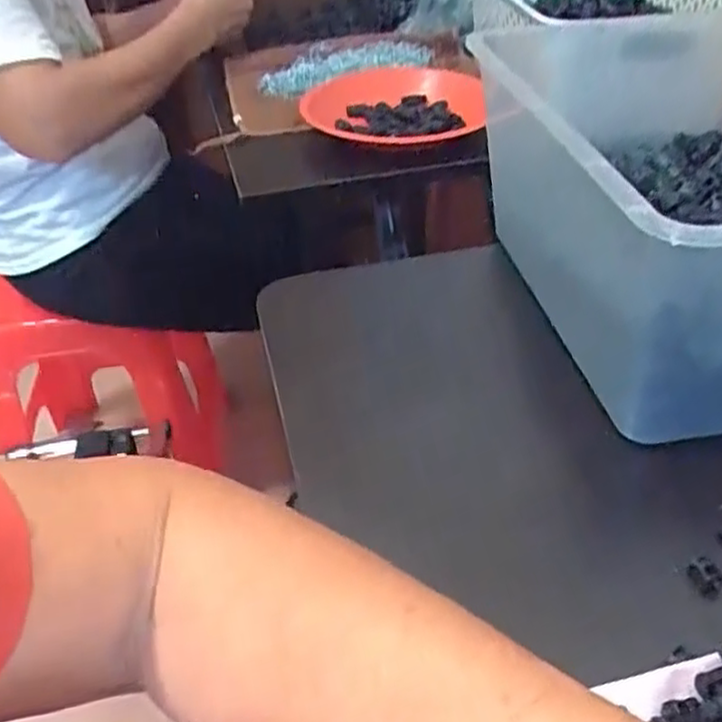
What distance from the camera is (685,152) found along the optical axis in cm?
54.8

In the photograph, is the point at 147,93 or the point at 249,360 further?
the point at 249,360

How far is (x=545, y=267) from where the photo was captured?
462mm

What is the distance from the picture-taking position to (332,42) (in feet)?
3.070

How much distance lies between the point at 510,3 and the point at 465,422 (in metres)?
0.576

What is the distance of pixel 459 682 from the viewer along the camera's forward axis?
0.219 metres

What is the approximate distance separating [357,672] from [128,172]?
823 millimetres

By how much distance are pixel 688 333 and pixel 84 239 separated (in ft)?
2.710

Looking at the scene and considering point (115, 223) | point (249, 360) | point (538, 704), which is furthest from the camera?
point (249, 360)

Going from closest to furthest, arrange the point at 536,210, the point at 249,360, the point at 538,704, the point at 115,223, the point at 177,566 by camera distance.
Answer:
the point at 538,704 < the point at 177,566 < the point at 536,210 < the point at 115,223 < the point at 249,360

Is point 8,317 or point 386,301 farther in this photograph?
point 8,317

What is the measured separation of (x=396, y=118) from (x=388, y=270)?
0.876 ft

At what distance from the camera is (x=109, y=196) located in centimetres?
94.3

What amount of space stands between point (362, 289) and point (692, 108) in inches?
14.38

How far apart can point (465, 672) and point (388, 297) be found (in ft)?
1.245

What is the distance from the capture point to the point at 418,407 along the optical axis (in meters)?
0.620

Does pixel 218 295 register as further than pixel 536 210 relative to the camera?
Yes

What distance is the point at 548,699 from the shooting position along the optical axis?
209 millimetres

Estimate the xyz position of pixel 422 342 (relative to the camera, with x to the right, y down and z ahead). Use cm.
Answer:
(5.1, -1.5, 59.3)

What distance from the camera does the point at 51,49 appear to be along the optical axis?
2.299ft

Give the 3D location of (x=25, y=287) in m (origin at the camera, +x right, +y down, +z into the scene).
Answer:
(-0.450, -0.099, 0.973)

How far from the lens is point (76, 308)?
3.256 feet

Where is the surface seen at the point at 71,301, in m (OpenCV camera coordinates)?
(-0.393, -0.081, 0.985)
